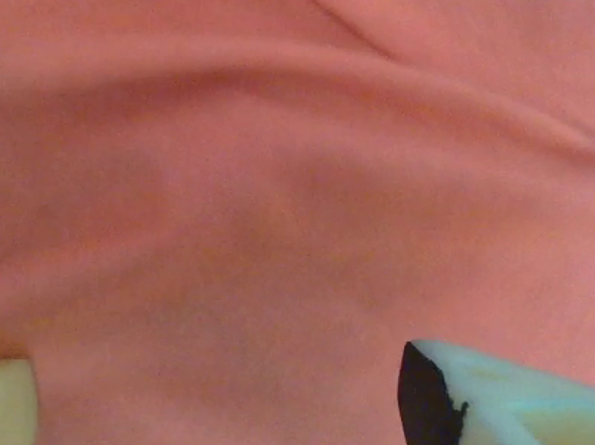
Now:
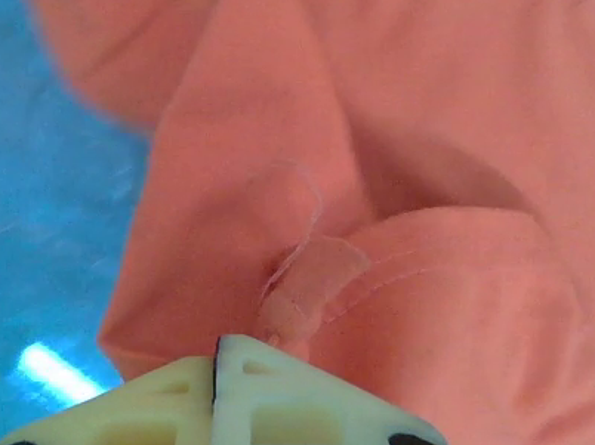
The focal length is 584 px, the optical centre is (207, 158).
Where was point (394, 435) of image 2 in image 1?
on the gripper
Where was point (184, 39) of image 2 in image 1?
out of view
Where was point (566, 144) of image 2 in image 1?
out of view
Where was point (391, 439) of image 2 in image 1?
on the gripper
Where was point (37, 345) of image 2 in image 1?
out of view
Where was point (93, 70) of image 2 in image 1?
out of view
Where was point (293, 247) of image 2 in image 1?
out of view
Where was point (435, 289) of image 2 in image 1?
out of view
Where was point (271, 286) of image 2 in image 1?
out of view
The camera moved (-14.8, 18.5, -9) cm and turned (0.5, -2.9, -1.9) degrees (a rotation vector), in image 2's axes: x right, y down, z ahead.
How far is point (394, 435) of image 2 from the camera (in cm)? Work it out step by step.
Match in image 1: it moves with the camera, so can't triangulate
Depth ≈ 6.2 cm
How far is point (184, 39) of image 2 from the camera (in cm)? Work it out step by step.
Match in image 1: out of view, so can't triangulate
Depth ≈ 18.2 cm
